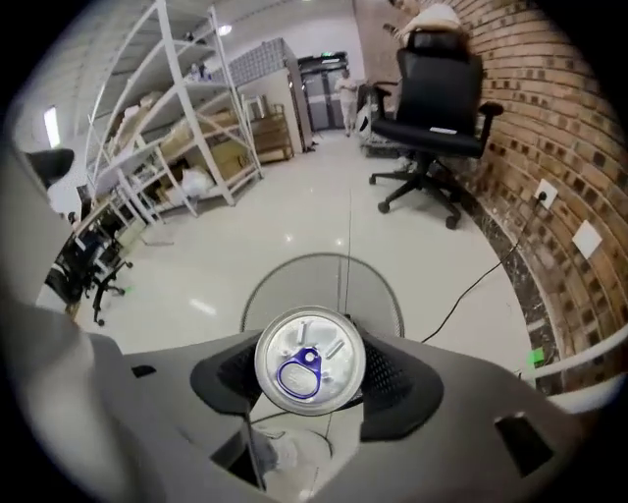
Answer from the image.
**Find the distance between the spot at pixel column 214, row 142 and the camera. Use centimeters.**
89.8 cm

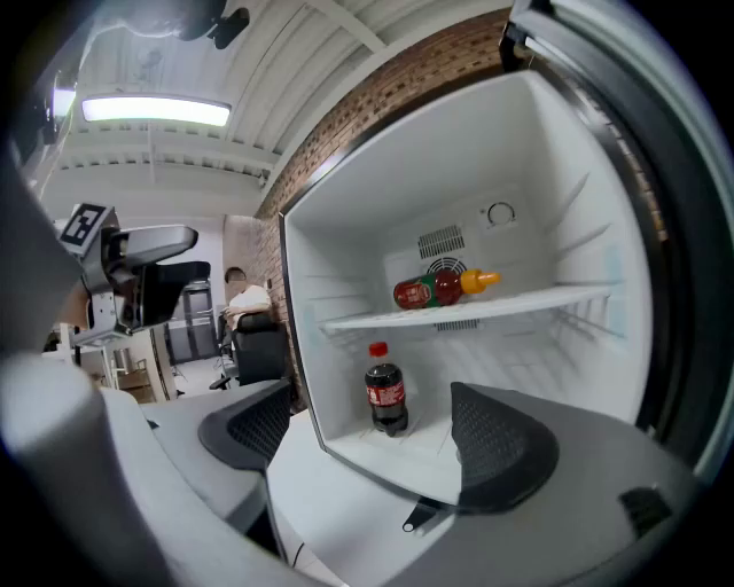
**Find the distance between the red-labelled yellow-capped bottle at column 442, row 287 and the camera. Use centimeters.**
23.6 cm

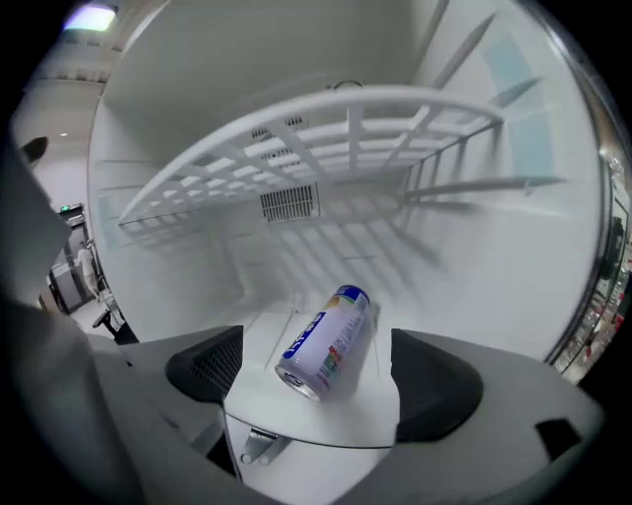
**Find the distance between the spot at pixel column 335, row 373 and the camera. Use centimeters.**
12.2 cm

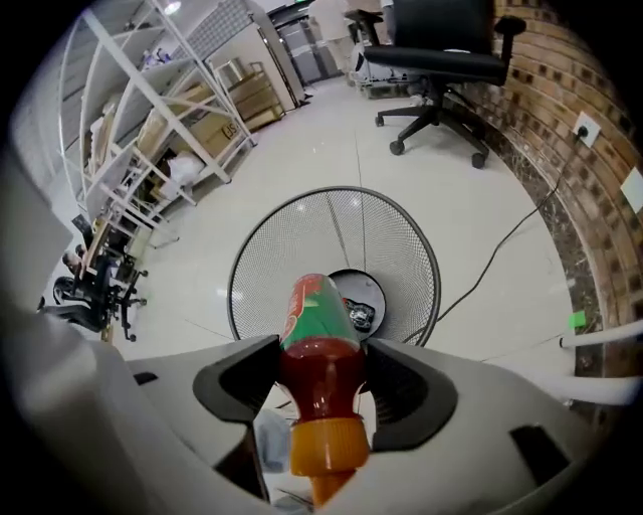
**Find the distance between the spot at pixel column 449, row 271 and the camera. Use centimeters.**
34.2 cm

